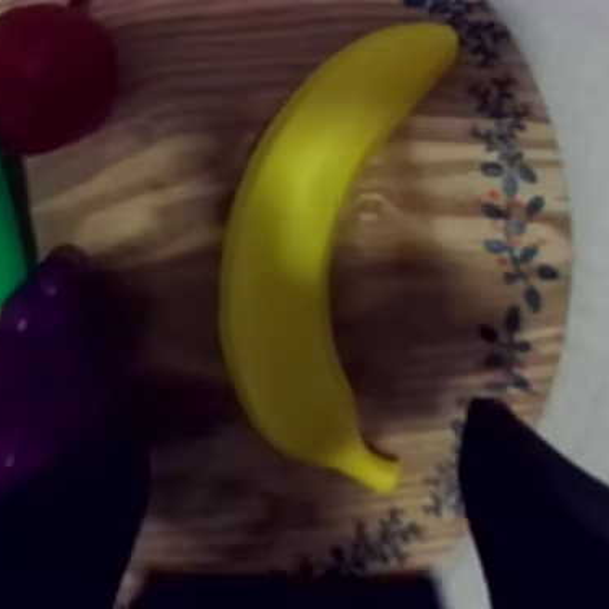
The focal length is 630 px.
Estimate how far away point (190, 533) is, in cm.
21.5
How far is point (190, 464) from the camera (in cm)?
21.3
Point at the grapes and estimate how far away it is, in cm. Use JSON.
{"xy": [28, 389], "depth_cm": 16.8}
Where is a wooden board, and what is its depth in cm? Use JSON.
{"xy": [449, 308], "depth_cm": 20.4}
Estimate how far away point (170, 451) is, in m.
0.212
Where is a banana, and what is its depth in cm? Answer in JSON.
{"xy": [303, 243], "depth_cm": 16.9}
